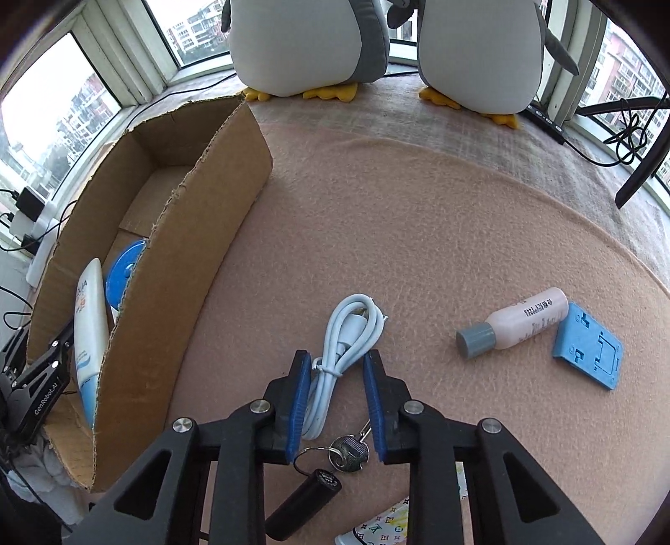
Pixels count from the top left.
Would the black cylinder fob at pixel [304, 503] be farther from the viewpoint than the point at [487, 303]? Return a boolean.
Answer: false
Please tell me the depth of the point at [264, 349] as seen from the camera. [cm] Use a full sentence.
Answer: The distance from the camera to the point at [264, 349] is 13.5 centimetres.
Work out how much farther the point at [438, 107] lies from the camera than the point at [389, 455] does. [cm] Use a full sentence.
Answer: The camera's distance to the point at [438, 107] is greater than its distance to the point at [389, 455] by 12.7 centimetres.
What's the z-distance of the point at [288, 298] from the camera, in cm? Use a full sentence.
Answer: Measured from the camera, the point at [288, 298] is 14.3 centimetres away.
How far away does the point at [322, 81] sit from the point where this was shot, in cm? Use a full sentence.
Answer: From the look of it, the point at [322, 81] is 19.4 centimetres from the camera.
Camera distance of the point at [479, 257], in cm? Use a full sentence.
Answer: Seen from the camera, the point at [479, 257] lies at a depth of 13.6 centimetres.
